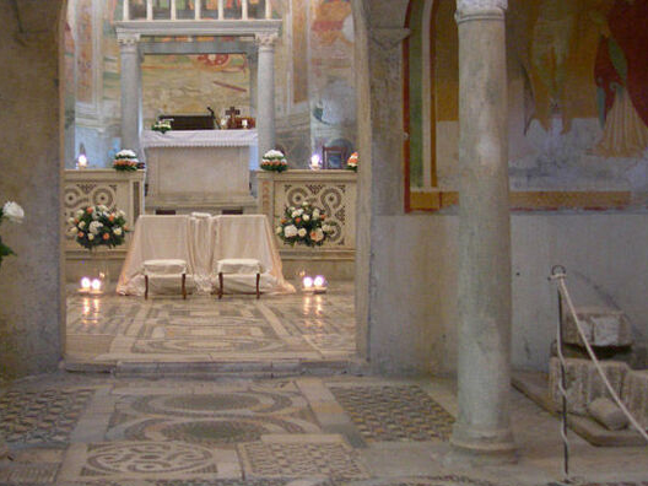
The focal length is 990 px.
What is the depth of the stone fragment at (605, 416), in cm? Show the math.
Opposite edges: (591, 401), (626, 429)
Real span ≈ 30.8 cm
Apparent span = √((626 − 591)² + (429 − 401)²) = 45 px
Distance = focal length × real span ÷ apparent span = 990 × 30.8 ÷ 45 = 677.6 cm
